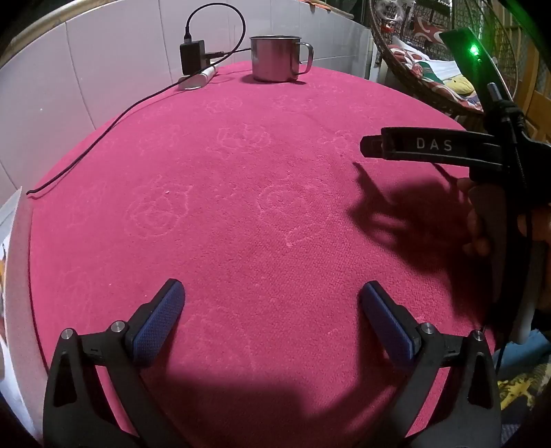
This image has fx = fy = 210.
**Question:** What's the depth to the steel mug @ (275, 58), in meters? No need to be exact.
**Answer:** 0.27 meters or so.

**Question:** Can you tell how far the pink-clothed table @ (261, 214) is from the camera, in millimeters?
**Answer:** 144 millimeters.

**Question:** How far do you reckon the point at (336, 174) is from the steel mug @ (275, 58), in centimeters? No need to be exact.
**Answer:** Roughly 27 centimeters in a straight line.

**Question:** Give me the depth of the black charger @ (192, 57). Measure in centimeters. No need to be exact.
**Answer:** Around 27 centimeters.

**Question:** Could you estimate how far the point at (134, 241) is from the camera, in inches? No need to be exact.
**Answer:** Approximately 5 inches.

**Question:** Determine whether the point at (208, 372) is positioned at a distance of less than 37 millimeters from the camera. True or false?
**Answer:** False.

